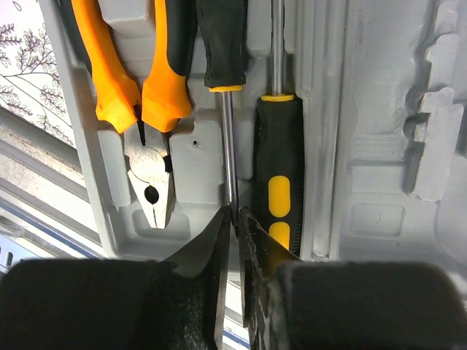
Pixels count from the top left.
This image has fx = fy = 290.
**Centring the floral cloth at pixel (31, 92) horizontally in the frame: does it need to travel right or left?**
right

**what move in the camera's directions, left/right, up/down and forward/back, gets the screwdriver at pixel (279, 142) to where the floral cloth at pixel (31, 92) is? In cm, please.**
left 14.1 centimetres, then up 3.6 centimetres, then forward 4.6 centimetres

